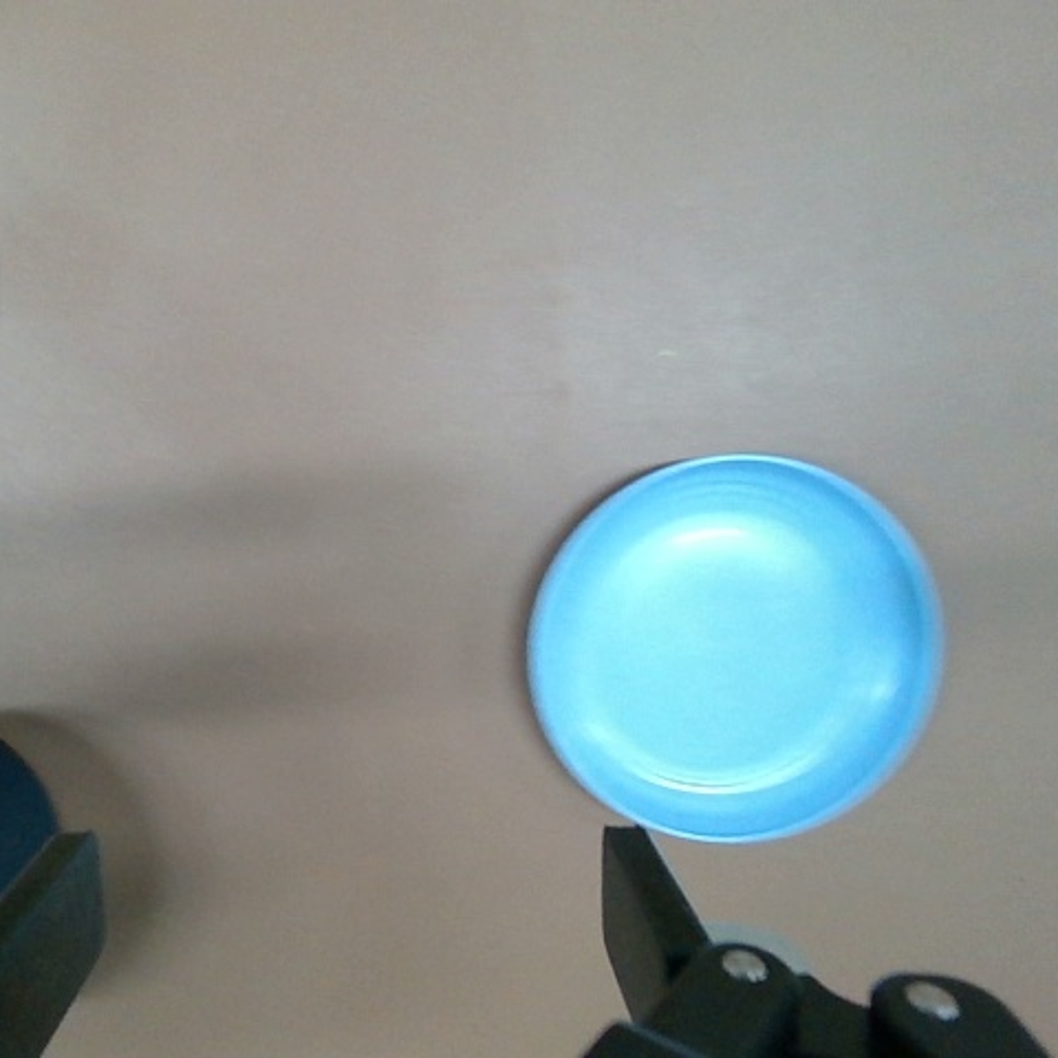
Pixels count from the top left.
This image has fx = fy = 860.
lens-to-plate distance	439mm.
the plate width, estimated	203mm.
